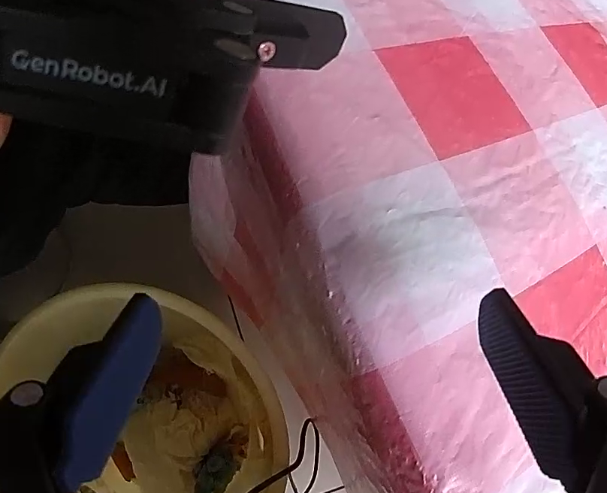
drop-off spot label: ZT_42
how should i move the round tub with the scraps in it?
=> keep it upright so nothing spills
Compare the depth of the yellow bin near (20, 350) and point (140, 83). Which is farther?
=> Looks like the yellow bin near (20, 350).
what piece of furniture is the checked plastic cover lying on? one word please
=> table
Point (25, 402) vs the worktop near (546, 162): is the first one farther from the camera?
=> No
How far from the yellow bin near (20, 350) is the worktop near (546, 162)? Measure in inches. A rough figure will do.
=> It comes to 13 in.
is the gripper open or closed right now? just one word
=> open
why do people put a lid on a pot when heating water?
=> it traps the heat so the water boils faster.
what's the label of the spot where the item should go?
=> ZT_42
